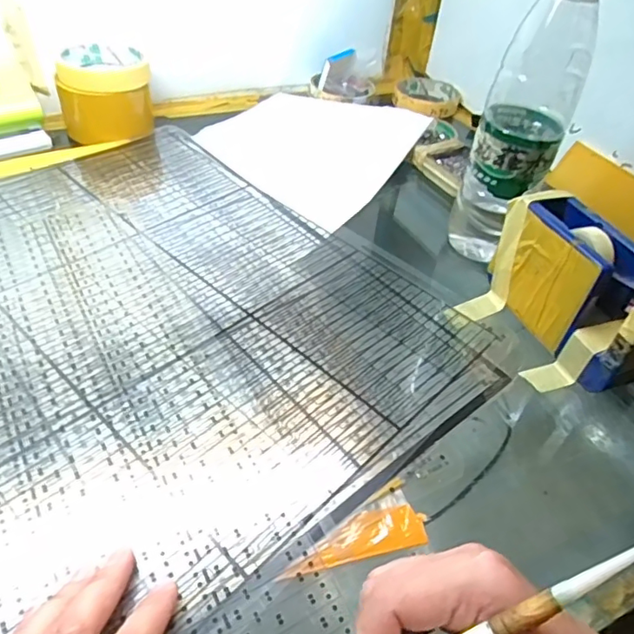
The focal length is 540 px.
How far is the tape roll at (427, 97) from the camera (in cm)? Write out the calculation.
Edge pixels: (394, 87), (459, 105)
Actual size ≈ 8.8 cm
Size in pixels = √((459 − 394)² + (105 − 87)²) = 67 px
Depth = focal length × actual size ÷ size in pixels = 540 × 8.8 ÷ 67 = 70.9 cm
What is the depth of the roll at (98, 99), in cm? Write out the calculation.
Edge pixels: (101, 41), (101, 143)
Actual size ≈ 10.4 cm
Size in pixels = 143 − 41 = 102 px
Depth = focal length × actual size ÷ size in pixels = 540 × 10.4 ÷ 102 = 55.1 cm
